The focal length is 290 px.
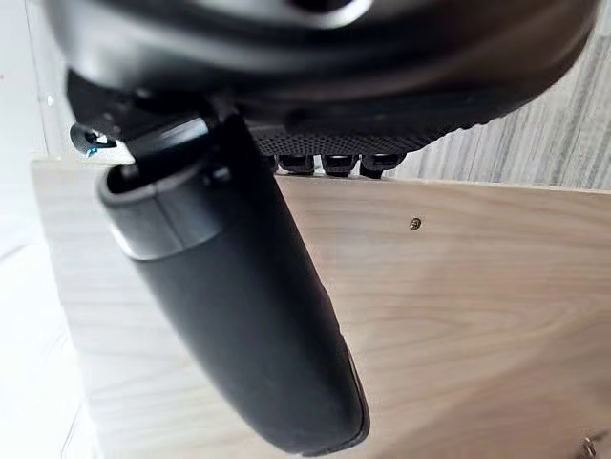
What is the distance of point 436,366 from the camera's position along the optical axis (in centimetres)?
28.1

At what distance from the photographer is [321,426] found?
0.063 m

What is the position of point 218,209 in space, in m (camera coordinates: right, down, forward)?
(-0.015, -0.003, 0.045)

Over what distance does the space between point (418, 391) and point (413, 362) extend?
40 mm

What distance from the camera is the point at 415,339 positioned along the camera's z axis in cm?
26.0

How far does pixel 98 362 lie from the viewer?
205 millimetres

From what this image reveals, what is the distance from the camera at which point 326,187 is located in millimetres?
150

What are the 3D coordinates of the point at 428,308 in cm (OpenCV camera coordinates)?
(10.1, 6.7, 24.9)

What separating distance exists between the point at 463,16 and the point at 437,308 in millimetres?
251

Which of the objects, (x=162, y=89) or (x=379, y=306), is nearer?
(x=162, y=89)

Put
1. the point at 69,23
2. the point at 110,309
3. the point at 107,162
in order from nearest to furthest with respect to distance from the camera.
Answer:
the point at 69,23 < the point at 107,162 < the point at 110,309

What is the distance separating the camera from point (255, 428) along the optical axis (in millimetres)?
63

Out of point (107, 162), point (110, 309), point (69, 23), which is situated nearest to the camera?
point (69, 23)

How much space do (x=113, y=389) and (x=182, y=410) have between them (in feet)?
0.179

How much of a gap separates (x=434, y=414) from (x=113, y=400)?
0.300m

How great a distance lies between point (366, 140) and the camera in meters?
0.058

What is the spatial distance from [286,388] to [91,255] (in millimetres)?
128

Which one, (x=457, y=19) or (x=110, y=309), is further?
(x=110, y=309)

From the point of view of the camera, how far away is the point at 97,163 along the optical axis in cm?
12.6

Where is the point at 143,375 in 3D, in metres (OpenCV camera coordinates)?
(-0.126, 0.108, 0.216)

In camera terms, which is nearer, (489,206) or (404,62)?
(404,62)

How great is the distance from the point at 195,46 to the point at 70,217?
5.12 inches

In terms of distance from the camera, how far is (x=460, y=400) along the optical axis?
30.8cm
